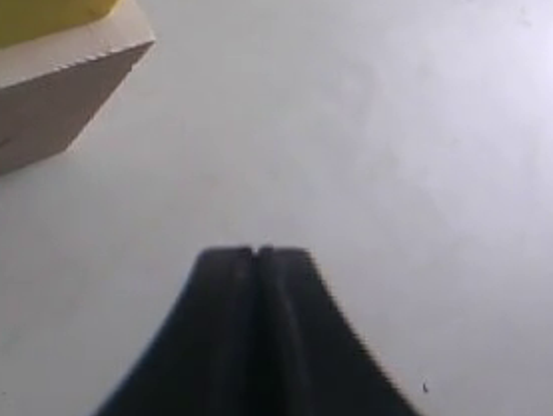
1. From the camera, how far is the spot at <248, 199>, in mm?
The depth is 378 mm.
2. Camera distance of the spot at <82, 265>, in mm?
Around 334 mm.
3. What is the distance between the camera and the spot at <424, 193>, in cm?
About 42.5 cm.
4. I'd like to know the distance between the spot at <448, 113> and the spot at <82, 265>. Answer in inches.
Around 7.7 in, point to point.
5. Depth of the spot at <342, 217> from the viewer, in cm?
The spot at <342, 217> sits about 39.7 cm away.
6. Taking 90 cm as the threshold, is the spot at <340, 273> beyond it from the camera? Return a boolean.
False
